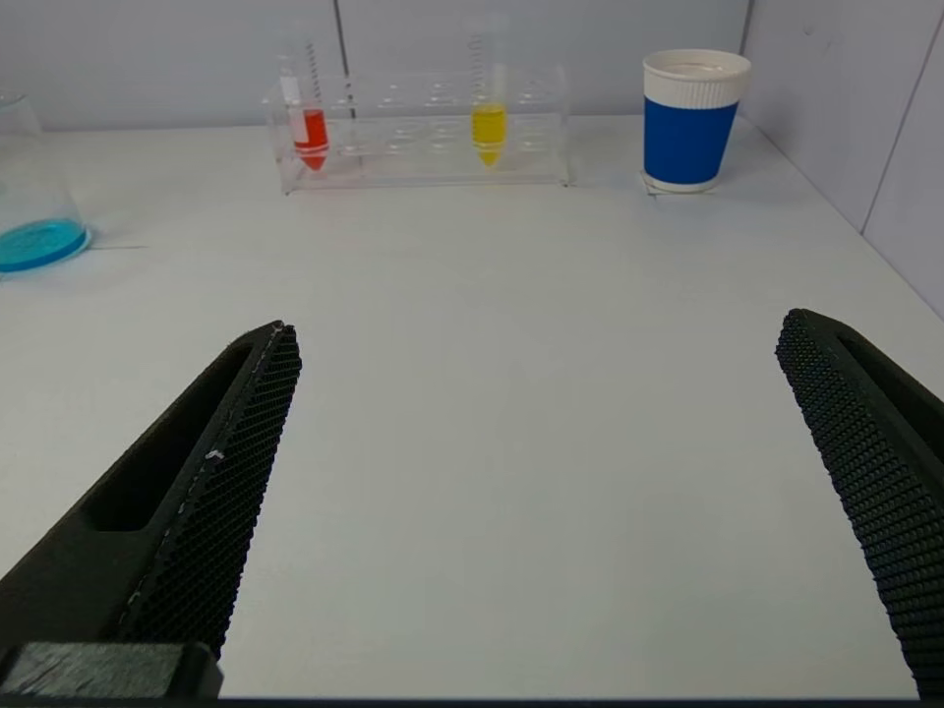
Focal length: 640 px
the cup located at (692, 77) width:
6.3 centimetres
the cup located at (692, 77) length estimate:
10.8 centimetres
